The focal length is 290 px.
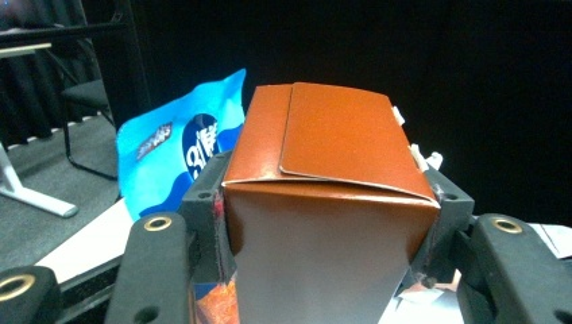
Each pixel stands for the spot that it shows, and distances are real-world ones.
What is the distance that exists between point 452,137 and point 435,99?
14.5 cm

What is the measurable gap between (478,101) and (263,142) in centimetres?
103.2

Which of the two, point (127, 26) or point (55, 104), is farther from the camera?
point (55, 104)

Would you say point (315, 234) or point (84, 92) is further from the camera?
point (84, 92)

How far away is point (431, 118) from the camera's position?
0.980 metres

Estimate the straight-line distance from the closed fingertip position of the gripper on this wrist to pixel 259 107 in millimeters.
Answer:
31

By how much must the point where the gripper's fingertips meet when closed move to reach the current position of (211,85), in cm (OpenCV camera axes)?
(-6.7, -6.1, 11.3)

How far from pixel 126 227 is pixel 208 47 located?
2.970ft

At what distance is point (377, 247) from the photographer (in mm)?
81

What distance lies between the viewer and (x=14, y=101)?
5.926 feet

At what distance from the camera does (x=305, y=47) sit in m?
1.024

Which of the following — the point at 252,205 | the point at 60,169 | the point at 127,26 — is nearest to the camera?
the point at 252,205

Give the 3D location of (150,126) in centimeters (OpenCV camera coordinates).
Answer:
(-7.6, -2.0, 16.3)

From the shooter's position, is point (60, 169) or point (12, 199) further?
point (60, 169)

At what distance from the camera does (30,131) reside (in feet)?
6.305

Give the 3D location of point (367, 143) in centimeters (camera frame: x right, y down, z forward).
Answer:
(2.5, -0.6, 9.0)

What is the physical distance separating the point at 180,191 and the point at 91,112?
8.414 feet

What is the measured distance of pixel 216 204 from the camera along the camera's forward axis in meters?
0.074

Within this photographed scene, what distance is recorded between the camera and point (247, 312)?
104mm

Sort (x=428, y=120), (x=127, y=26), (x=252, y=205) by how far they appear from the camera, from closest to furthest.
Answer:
(x=252, y=205) < (x=428, y=120) < (x=127, y=26)

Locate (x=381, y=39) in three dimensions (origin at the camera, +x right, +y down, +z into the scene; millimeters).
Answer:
(302, -389, 928)

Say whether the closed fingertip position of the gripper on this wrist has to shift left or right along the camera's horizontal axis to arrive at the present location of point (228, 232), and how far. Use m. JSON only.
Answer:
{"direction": "left", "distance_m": 0.026}

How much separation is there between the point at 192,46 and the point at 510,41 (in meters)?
1.090

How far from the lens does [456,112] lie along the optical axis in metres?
0.942

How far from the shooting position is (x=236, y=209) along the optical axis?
76 millimetres

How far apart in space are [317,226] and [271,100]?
6.4 cm

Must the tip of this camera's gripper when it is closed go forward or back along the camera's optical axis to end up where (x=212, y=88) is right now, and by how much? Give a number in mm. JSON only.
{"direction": "forward", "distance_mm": 117}
